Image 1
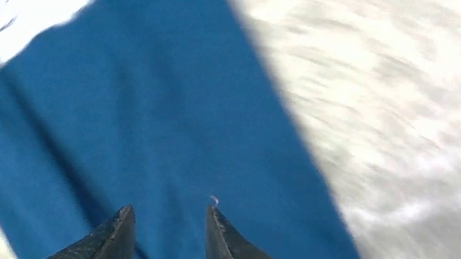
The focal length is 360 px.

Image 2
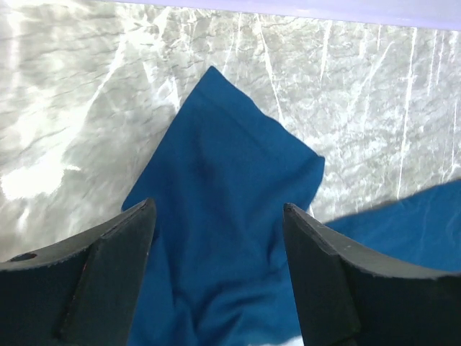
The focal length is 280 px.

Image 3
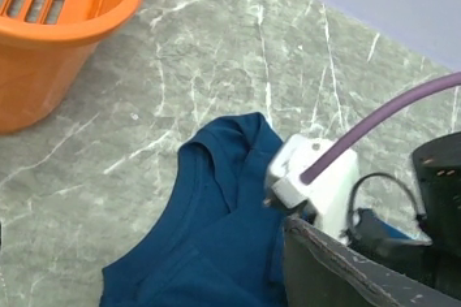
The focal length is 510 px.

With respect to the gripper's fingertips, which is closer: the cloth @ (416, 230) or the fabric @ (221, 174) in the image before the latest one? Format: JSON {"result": "fabric"}
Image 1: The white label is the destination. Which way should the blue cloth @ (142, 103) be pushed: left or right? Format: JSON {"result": "left"}
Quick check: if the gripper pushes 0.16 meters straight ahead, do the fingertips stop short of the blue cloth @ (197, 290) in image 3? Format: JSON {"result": false}
